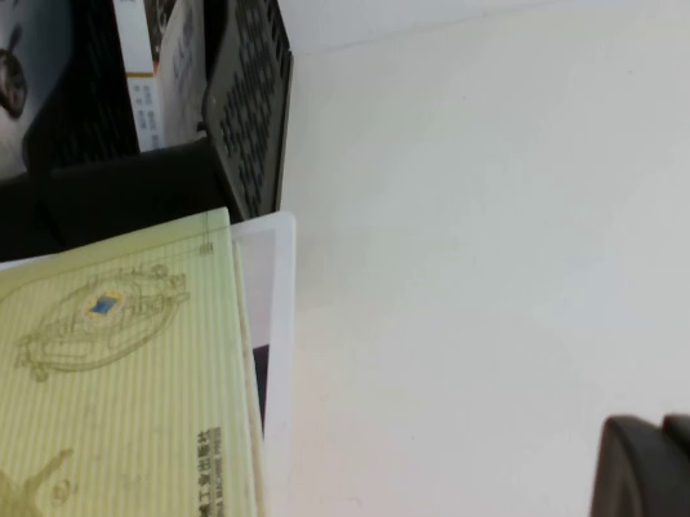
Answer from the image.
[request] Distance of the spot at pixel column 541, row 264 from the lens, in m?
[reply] 0.376 metres
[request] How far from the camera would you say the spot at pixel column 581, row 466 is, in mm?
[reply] 291 millimetres
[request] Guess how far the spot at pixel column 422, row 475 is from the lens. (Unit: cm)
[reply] 30.2 centimetres
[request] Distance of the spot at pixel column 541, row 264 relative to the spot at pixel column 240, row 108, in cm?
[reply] 17.5 centimetres
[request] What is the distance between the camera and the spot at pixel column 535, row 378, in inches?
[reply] 12.8 inches
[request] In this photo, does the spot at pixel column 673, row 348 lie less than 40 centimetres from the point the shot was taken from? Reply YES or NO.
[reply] YES
